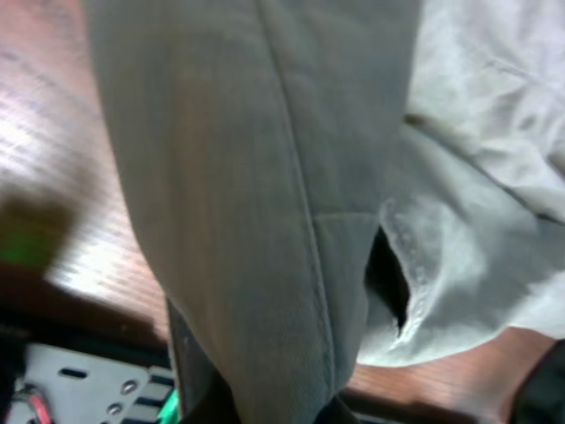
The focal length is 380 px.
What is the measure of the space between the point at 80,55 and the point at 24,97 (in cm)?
3.3

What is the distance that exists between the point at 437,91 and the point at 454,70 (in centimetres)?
1.7

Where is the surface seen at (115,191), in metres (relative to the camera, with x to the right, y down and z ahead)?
(-0.094, -0.012, 0.212)

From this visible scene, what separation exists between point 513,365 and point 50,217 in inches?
20.68

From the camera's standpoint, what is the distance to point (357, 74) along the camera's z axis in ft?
0.719

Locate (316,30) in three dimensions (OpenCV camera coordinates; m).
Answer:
(0.017, -0.096, 0.202)

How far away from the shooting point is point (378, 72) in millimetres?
229

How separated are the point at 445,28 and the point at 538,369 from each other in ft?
1.532

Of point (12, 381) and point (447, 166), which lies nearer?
point (12, 381)

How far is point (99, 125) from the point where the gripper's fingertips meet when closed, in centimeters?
15.6

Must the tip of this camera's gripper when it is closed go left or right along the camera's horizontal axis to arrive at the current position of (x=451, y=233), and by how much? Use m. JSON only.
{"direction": "right", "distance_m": 0.129}

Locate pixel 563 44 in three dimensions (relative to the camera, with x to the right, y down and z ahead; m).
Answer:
(0.197, -0.118, 0.273)

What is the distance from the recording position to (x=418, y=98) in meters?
0.258

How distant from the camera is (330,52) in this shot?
0.206 meters

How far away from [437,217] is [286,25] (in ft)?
0.552

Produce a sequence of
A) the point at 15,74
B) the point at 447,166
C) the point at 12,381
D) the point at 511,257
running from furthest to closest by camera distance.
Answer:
the point at 511,257, the point at 447,166, the point at 12,381, the point at 15,74

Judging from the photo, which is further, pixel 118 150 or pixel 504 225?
pixel 504 225

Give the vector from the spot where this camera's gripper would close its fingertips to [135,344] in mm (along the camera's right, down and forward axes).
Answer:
(-96, 57, 162)

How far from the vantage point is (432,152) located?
10.87 inches

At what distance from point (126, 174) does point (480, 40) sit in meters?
0.238

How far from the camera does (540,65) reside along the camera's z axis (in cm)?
27.3

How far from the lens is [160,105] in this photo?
0.574ft

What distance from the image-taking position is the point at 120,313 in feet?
0.803

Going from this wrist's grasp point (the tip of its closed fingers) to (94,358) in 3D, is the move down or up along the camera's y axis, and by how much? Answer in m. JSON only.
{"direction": "down", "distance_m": 0.051}

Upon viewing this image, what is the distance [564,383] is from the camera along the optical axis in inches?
20.04

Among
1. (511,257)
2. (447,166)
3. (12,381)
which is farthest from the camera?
(511,257)
